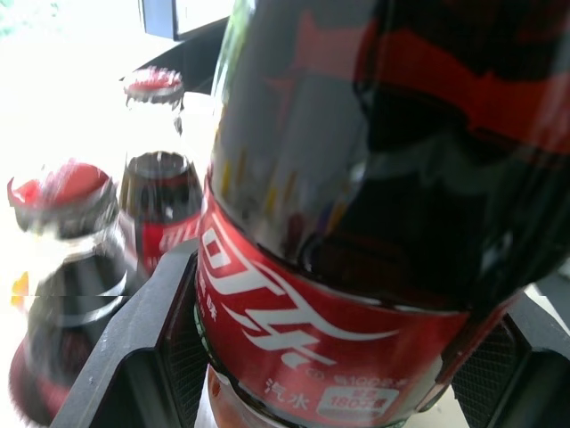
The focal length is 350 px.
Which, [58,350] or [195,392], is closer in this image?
[195,392]

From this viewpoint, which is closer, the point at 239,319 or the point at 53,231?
the point at 239,319

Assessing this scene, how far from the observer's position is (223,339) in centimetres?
6.2

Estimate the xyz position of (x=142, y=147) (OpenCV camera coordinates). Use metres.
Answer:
(-0.072, -0.034, 0.177)

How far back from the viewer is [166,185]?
18.5 centimetres

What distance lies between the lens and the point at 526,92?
41 millimetres

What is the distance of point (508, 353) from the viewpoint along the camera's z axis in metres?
0.061

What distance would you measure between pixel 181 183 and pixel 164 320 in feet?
0.455

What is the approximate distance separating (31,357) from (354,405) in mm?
125

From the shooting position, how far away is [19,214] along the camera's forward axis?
0.097m

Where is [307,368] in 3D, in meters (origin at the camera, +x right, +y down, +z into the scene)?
(0.004, 0.024, 0.056)

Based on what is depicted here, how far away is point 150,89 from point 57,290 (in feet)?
0.319

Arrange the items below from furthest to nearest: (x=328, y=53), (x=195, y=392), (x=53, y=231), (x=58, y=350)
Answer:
(x=58, y=350), (x=53, y=231), (x=195, y=392), (x=328, y=53)

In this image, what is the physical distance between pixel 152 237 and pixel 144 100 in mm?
73

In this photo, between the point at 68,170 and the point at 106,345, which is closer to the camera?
the point at 106,345

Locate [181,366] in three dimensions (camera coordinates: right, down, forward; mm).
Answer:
(-19, 28, 64)

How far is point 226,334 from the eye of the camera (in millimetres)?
61

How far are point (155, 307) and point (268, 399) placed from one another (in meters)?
0.026

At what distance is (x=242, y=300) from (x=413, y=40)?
4.3 centimetres

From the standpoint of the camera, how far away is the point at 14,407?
12.9 centimetres

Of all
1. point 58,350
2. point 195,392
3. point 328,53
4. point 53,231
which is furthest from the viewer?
point 58,350

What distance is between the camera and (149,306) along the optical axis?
65 millimetres

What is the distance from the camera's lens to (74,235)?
10.1cm
